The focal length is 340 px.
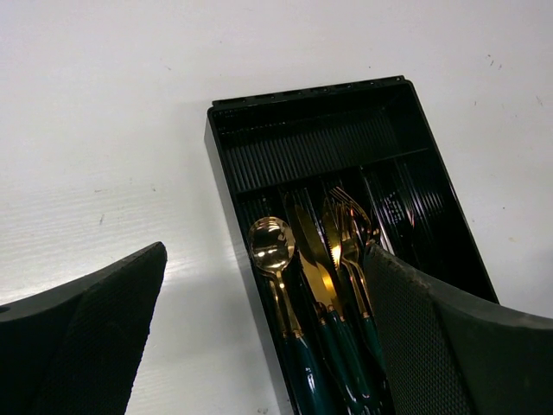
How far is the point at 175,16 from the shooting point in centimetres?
34.7

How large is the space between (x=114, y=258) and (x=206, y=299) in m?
0.084

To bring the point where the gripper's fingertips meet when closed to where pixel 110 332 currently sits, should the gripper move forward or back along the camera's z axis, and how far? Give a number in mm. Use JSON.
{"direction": "back", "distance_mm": 51}

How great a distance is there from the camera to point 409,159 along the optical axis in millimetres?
345

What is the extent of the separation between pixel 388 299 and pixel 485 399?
47 mm

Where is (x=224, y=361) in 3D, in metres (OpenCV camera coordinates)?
(-0.044, 0.126, 0.283)

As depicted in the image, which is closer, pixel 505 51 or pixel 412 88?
pixel 412 88

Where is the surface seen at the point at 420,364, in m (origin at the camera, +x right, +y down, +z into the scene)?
(0.037, 0.039, 0.086)

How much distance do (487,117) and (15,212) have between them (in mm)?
527

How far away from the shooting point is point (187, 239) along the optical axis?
0.978 ft

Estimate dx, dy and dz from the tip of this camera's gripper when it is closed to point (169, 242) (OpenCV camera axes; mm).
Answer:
(-86, 11, 144)

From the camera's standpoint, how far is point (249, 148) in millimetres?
330

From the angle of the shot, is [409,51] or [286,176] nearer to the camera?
[286,176]

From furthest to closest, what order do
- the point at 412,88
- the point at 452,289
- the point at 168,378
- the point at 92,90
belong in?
1. the point at 412,88
2. the point at 92,90
3. the point at 168,378
4. the point at 452,289

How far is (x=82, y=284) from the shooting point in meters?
0.097

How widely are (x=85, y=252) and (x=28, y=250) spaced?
4.1 cm

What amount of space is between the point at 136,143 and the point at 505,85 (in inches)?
18.99

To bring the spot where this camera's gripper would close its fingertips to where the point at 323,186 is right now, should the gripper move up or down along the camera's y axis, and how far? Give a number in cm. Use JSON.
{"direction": "up", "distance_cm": 3.9}

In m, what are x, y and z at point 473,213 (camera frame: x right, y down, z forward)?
(0.230, 0.003, 0.394)

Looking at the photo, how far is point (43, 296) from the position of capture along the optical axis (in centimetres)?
8.8

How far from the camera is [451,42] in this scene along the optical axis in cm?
45.3

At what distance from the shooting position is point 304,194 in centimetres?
32.8

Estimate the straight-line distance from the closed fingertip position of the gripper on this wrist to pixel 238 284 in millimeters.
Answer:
162

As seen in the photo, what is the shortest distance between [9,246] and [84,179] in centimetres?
7.4

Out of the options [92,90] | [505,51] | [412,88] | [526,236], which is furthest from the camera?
[505,51]

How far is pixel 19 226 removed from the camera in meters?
0.265

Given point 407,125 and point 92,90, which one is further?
point 407,125
